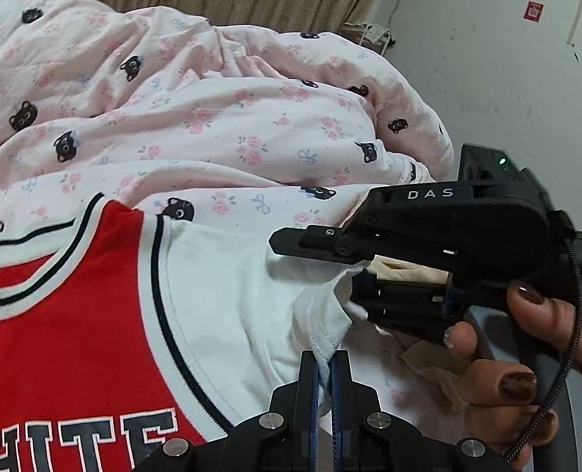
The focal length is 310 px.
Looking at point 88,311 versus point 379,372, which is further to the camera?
point 379,372

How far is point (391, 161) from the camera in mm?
351

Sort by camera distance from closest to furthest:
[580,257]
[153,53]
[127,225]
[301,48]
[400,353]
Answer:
[580,257] < [127,225] < [400,353] < [153,53] < [301,48]

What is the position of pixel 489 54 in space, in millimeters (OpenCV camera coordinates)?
(839, -863, 985)

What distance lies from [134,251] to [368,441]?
0.554 feet

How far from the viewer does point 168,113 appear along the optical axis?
0.25 metres

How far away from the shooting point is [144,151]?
0.24m

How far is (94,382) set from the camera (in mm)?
117

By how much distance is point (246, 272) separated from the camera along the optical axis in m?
0.20

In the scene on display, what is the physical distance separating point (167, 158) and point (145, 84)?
0.14 metres

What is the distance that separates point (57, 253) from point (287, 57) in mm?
341

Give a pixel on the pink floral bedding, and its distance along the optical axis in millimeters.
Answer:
[168,110], 247 millimeters

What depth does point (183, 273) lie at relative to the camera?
0.19m

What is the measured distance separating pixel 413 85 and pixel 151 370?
5.583 feet

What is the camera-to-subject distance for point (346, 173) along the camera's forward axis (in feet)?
0.99

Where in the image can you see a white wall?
[568,95]

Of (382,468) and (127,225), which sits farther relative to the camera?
(127,225)

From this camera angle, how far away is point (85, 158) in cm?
23.0

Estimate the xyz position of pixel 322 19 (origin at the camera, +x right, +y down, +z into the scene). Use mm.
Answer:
(150, -1328, 1516)
